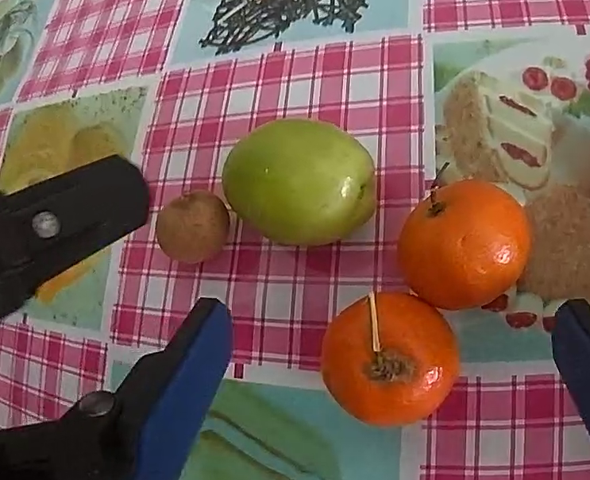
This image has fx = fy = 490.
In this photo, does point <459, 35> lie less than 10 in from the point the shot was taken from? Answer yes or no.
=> yes
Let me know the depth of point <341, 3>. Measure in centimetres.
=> Close to 18.9 cm.
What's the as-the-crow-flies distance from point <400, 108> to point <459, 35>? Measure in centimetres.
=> My estimate is 3.8 cm.
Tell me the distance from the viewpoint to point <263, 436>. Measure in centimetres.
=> Its depth is about 15.3 cm.
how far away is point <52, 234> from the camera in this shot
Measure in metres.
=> It's 0.087 m away.
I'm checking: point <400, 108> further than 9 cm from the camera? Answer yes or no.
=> yes
